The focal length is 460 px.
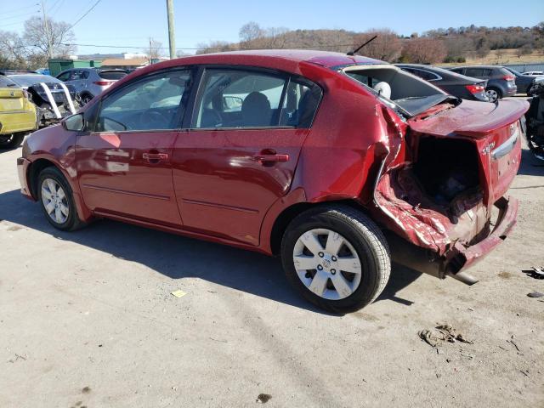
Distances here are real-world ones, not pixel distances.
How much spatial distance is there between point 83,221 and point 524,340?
13.1 feet

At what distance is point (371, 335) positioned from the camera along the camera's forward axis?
9.57 feet

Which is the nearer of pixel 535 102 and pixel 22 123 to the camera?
pixel 535 102

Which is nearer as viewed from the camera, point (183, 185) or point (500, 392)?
point (500, 392)

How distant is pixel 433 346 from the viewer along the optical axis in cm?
279

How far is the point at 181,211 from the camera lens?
3.75m

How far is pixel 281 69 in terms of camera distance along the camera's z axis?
3.26 meters

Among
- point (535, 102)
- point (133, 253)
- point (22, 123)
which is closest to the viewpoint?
point (133, 253)

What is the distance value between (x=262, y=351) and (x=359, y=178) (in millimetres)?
1236

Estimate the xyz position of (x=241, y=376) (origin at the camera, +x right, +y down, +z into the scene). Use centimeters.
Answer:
(-17, 98, 258)

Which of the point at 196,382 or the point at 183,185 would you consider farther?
the point at 183,185

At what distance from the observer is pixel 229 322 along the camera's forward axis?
10.2ft

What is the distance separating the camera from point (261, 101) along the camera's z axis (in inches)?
132

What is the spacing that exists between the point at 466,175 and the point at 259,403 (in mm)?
2214

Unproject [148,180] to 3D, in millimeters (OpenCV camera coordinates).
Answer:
(-1045, -198, 3854)

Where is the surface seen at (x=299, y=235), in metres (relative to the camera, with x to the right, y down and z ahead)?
(0.19, 0.21, 3.14)

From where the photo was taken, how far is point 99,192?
432 centimetres

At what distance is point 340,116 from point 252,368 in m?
1.66

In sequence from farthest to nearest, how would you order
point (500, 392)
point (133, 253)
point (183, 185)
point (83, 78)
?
point (83, 78), point (133, 253), point (183, 185), point (500, 392)

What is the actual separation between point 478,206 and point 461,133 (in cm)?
71

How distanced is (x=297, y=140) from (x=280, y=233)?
75 centimetres

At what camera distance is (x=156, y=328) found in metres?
3.07

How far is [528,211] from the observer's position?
499cm
